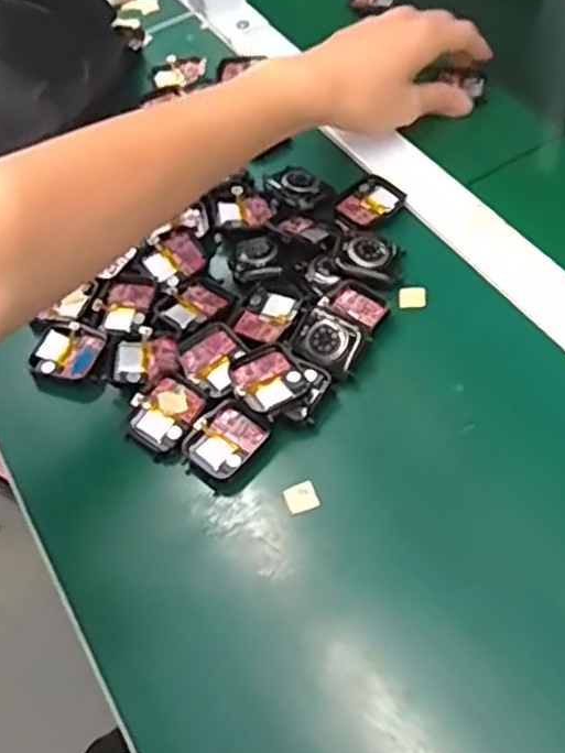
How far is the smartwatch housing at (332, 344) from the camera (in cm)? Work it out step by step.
Edges: (298, 322), (357, 361)
Actual size: about 4.0 cm
Size in the image = sqrt((357 - 298)^2 + (361 - 322)^2) = 71 px
Focal length: about 770 px
Distance from the camera = focal length * actual size / size in the image = 770 * 4.0 / 71 = 43.4 cm
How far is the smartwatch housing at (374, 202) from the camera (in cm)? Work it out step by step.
Edges: (347, 225), (390, 183)
Actual size: about 4.0 cm
Size in the image = sqrt((390 - 347)^2 + (225 - 183)^2) = 60 px
Distance from the camera = focal length * actual size / size in the image = 770 * 4.0 / 60 = 51.3 cm
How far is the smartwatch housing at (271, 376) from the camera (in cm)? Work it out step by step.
Edges: (239, 399), (299, 361)
Actual size: about 3.9 cm
Size in the image = sqrt((299 - 239)^2 + (399 - 361)^2) = 71 px
Distance from the camera = focal length * actual size / size in the image = 770 * 3.9 / 71 = 42.3 cm
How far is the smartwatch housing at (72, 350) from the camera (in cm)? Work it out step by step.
Edges: (31, 354), (102, 354)
Actual size: about 4.3 cm
Size in the image = 102 - 31 = 71 px
Distance from the camera = focal length * actual size / size in the image = 770 * 4.3 / 71 = 46.6 cm
